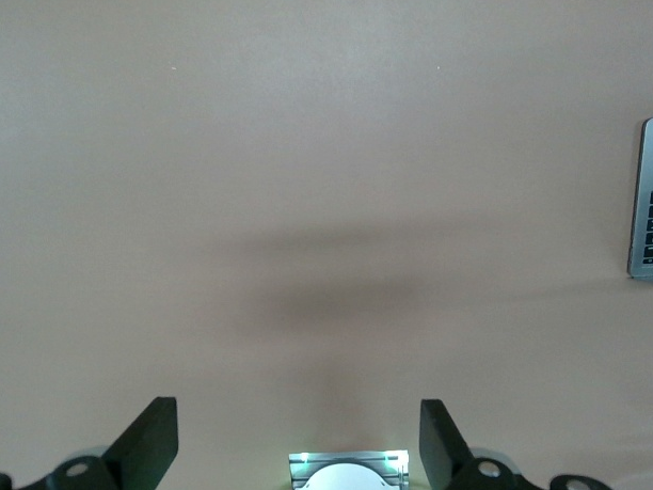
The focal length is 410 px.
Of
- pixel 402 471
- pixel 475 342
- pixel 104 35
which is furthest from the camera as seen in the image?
pixel 402 471

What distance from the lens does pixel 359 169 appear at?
0.541 m

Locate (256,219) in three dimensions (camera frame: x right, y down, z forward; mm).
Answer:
(-95, -35, 565)

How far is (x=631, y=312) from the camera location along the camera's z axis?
577 mm

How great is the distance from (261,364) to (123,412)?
25.0 cm

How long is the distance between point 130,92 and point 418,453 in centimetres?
67.5

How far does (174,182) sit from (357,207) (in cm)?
24.9

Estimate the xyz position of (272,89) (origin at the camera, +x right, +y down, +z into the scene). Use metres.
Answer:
(-0.068, -0.195, 0.520)

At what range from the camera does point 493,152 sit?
1.734 feet

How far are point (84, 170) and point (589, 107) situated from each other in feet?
2.160

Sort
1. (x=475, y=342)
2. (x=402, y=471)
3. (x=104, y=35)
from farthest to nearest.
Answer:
(x=402, y=471)
(x=475, y=342)
(x=104, y=35)

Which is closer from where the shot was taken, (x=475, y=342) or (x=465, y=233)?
(x=465, y=233)

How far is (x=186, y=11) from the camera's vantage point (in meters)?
0.501

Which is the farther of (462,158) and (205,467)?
(205,467)

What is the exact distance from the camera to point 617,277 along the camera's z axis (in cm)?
56.4

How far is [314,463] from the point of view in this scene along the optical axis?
0.670 meters

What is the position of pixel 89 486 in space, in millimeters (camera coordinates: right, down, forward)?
(-56, 57, 96)

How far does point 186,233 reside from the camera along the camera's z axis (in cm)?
57.5

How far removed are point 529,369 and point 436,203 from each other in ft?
0.959

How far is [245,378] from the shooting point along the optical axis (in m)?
0.632

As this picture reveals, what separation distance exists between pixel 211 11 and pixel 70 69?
0.647 ft

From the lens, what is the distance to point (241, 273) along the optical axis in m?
0.587

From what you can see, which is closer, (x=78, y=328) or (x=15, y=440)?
(x=78, y=328)
